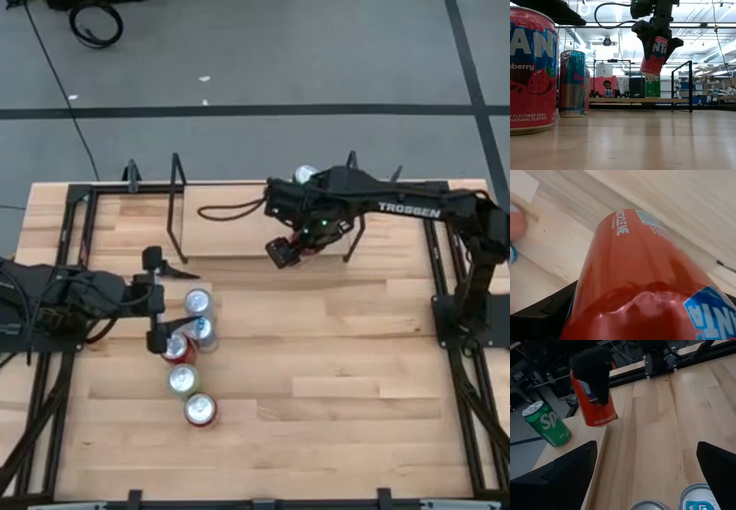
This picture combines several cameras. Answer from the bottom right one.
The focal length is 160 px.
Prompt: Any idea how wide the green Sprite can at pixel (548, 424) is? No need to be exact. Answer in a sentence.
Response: The green Sprite can at pixel (548, 424) is roughly 65 mm across.

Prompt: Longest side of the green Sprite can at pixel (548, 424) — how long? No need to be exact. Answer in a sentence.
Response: The physical length of the green Sprite can at pixel (548, 424) comes to roughly 130 mm.

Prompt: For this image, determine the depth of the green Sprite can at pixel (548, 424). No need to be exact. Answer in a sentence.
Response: From the viewpoint of this photo, the green Sprite can at pixel (548, 424) is 395 mm away.

